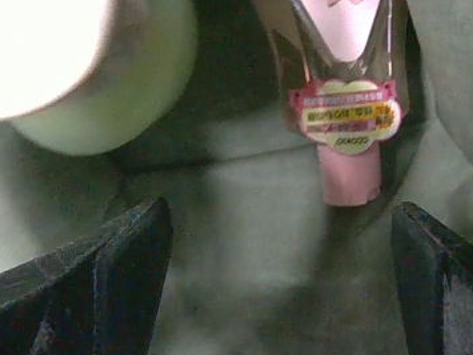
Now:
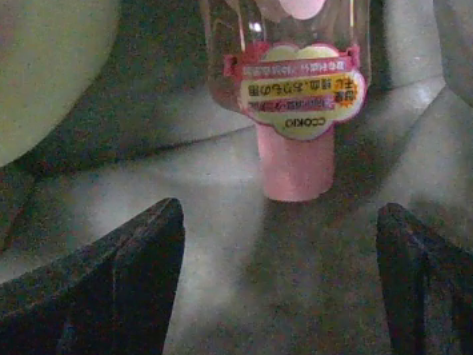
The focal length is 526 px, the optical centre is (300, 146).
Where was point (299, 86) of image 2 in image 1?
[346, 112]
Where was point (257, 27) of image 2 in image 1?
[315, 67]
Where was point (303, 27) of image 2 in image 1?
[348, 67]
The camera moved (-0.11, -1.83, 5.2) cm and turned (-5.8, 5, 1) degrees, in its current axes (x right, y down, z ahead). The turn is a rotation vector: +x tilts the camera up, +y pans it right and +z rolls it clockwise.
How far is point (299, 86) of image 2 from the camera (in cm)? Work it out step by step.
Same point in image 1: (346, 112)
Lens distortion: small
Corrected for the turn = (346, 112) rotated by (5.8, -5, -1) degrees = (299, 58)
Disparity in y = 58 − 86 = -28 px
Pixels from centre = 58 − 146 = -88 px
Depth = (focal length × move down − pixels from centre × move ahead) ÷ disparity = (526 × (-1.83) − (-88) × 5.2) ÷ (-28) = (-962.58 − (-457.6)) ÷ (-28) = -504.98 ÷ (-28) = 18.0 cm
